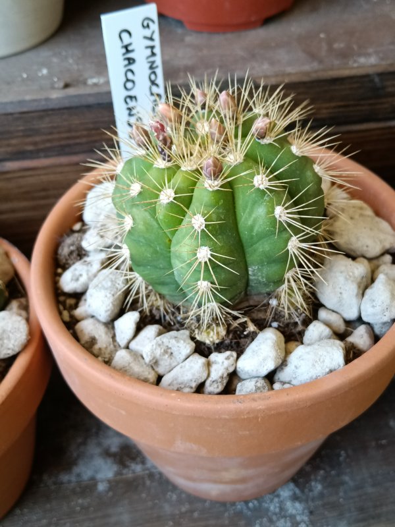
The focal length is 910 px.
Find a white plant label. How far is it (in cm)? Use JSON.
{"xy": [133, 65], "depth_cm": 33.0}
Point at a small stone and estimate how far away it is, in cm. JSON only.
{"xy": [311, 362], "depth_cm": 29.2}
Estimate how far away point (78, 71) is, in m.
0.38
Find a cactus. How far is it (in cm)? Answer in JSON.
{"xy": [223, 203], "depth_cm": 27.2}
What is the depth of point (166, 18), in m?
0.41
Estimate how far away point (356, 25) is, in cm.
39.9
